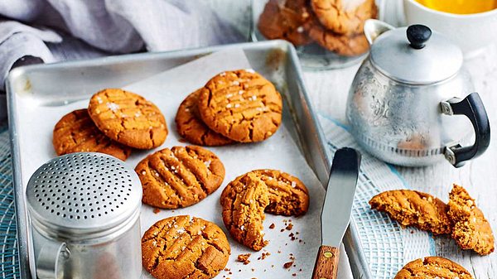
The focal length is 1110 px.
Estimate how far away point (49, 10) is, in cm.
102.6
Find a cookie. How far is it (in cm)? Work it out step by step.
Location: (179, 176)
Edge pixels: (142, 184), (224, 167)
Size in pixels = sqrt((224 - 142)**2 + (184 - 167)**2) = 84 px
Real size ~ 6.8 cm
Distance = focal length * real size / size in pixels = 1110 * 6.8 / 84 = 89.9 cm
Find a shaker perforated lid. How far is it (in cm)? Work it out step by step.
Location: (83, 193)
Edge pixels: (26, 197), (141, 190)
Size in pixels = sqrt((141 - 26)**2 + (197 - 190)**2) = 115 px
Real size ~ 7.8 cm
Distance = focal length * real size / size in pixels = 1110 * 7.8 / 115 = 75.3 cm
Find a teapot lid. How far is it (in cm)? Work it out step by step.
Location: (416, 55)
Edge pixels: (370, 50), (462, 60)
Size in pixels = sqrt((462 - 370)**2 + (60 - 50)**2) = 93 px
Real size ~ 7.5 cm
Distance = focal length * real size / size in pixels = 1110 * 7.5 / 93 = 89.5 cm
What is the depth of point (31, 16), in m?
1.022
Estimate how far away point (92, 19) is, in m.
1.031
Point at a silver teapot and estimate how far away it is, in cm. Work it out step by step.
Location: (416, 99)
Edge pixels: (364, 25), (462, 164)
Size in pixels = sqrt((462 - 364)**2 + (164 - 25)**2) = 170 px
Real size ~ 13.9 cm
Distance = focal length * real size / size in pixels = 1110 * 13.9 / 170 = 90.8 cm
